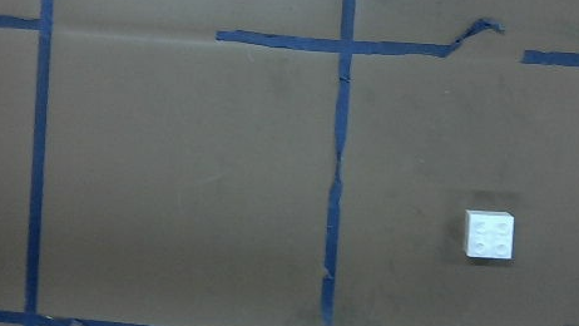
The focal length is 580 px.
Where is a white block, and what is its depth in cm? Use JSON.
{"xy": [489, 228], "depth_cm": 42.9}
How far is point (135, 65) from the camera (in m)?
0.457
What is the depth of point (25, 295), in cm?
47.0
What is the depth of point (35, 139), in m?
0.464
